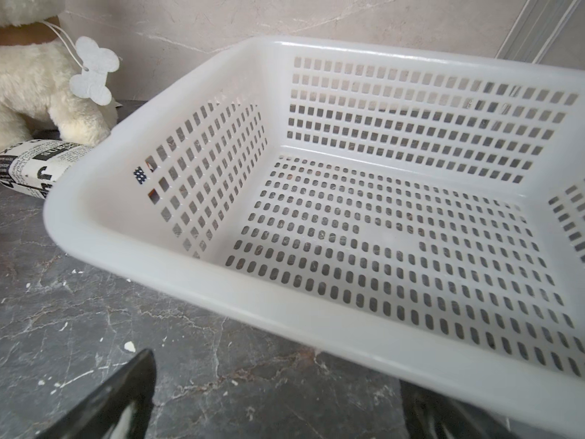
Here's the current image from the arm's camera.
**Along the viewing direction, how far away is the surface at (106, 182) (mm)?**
approx. 106 mm

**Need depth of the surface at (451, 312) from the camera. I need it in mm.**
approx. 175 mm

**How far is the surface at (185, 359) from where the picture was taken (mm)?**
approx. 153 mm

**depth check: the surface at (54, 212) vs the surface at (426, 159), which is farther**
the surface at (426, 159)

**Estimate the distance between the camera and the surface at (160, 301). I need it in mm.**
approx. 175 mm

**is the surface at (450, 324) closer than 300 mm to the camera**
yes

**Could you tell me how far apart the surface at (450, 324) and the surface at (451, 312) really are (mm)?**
approx. 9 mm

